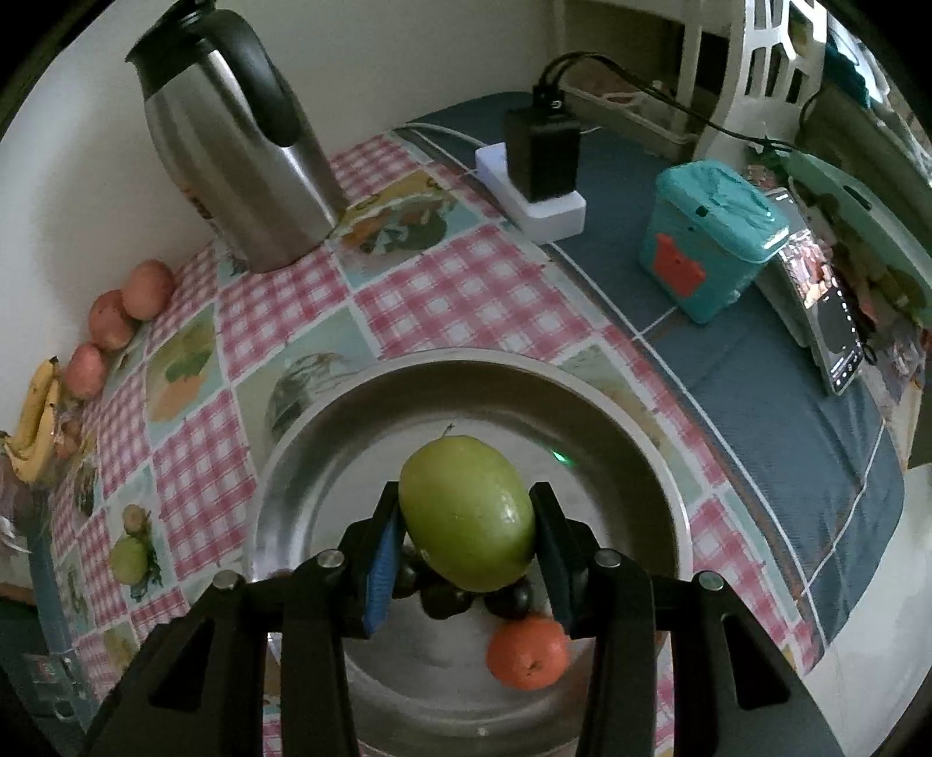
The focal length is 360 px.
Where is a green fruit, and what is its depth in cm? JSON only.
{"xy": [467, 510], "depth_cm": 9.1}
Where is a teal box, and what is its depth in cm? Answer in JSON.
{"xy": [713, 232], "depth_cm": 14.1}
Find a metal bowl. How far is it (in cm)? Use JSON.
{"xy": [425, 694], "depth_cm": 14.9}
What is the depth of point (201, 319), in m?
0.276
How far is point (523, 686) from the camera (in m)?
0.123
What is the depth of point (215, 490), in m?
0.212
